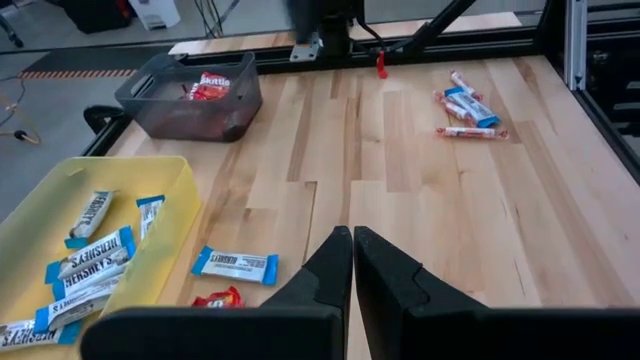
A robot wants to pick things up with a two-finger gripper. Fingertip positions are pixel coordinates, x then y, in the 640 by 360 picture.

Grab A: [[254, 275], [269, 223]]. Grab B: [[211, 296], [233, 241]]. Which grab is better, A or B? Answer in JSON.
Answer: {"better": "B", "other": "finger_hits_object"}

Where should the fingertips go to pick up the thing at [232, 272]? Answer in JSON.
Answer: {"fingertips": [[228, 290], [245, 248]]}

